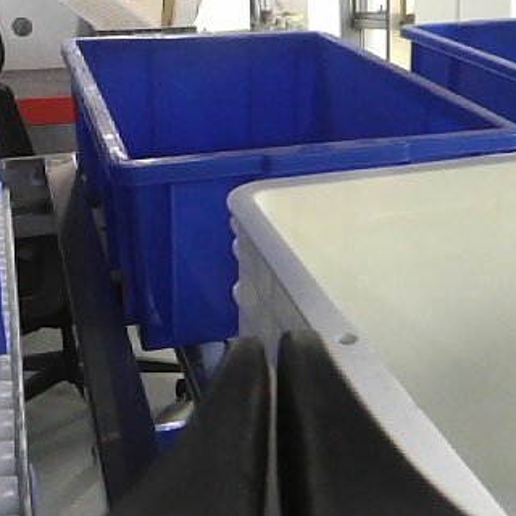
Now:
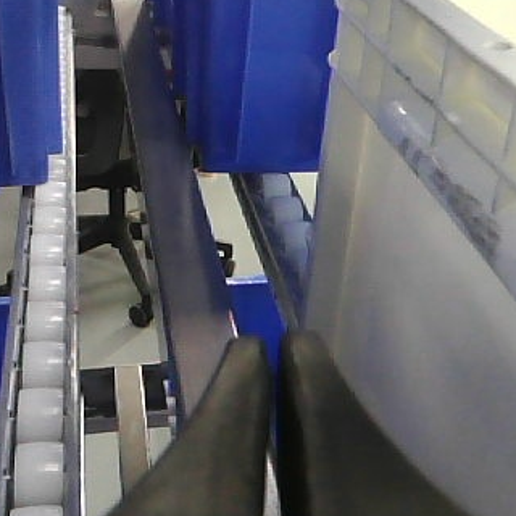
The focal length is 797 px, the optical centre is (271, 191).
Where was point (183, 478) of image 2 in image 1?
on the gripper
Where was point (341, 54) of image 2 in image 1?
[241, 289]
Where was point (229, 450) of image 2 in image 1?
on the gripper
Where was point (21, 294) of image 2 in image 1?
out of view
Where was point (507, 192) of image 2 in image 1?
hidden
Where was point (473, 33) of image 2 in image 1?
[328, 321]
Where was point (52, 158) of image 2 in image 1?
out of view
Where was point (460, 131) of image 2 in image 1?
hidden
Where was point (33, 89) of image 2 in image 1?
out of view
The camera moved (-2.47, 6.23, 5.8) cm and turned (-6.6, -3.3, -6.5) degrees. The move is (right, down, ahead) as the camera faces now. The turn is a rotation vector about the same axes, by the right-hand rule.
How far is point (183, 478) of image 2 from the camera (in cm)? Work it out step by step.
Same point in image 1: it moves with the camera, so can't triangulate
Depth ~ 8.0 cm
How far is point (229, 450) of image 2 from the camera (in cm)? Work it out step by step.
Same point in image 1: it moves with the camera, so can't triangulate
Depth ~ 8.5 cm
